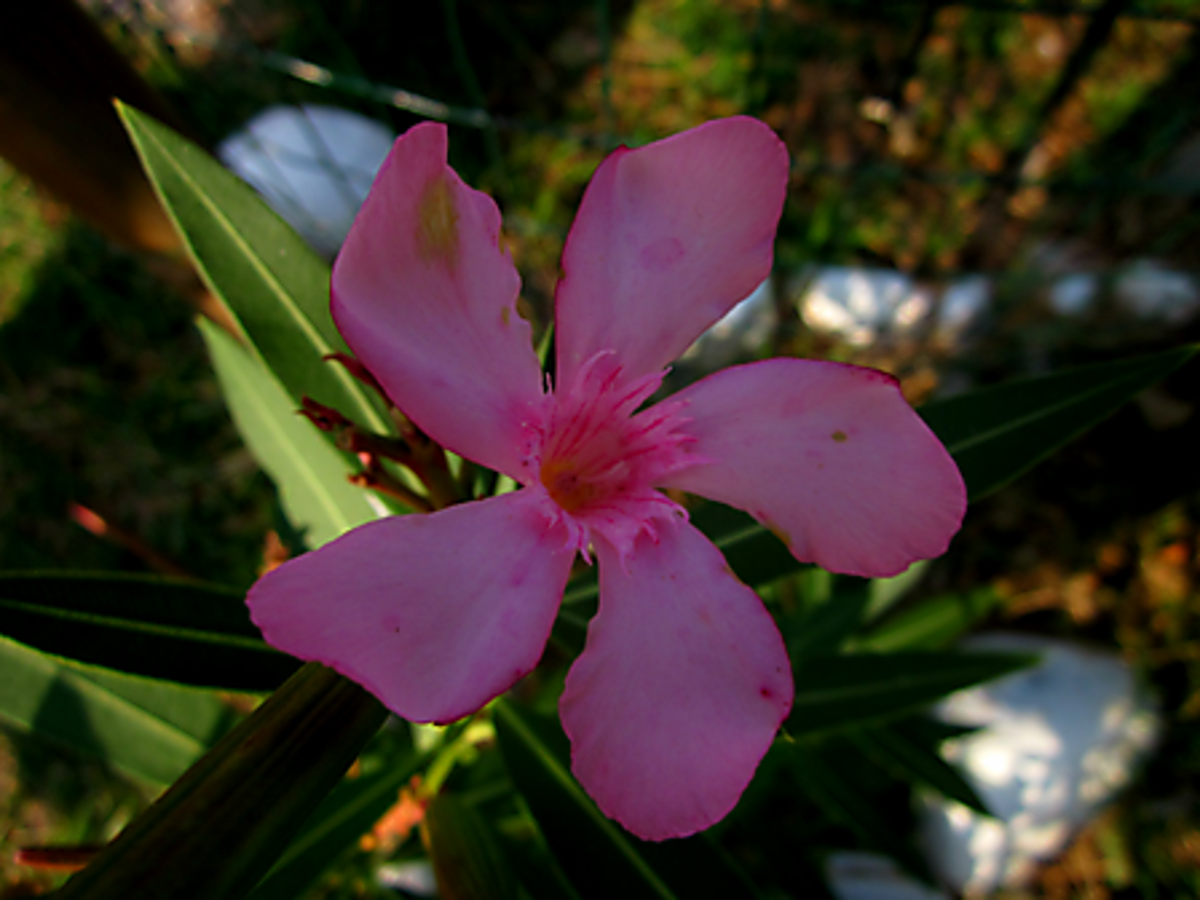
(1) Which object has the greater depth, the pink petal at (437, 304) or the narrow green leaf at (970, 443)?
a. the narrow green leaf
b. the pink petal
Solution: a
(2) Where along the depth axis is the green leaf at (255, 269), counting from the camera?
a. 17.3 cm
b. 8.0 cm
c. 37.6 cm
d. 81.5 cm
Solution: b
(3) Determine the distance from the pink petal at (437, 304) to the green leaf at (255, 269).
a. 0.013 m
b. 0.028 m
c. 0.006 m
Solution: b
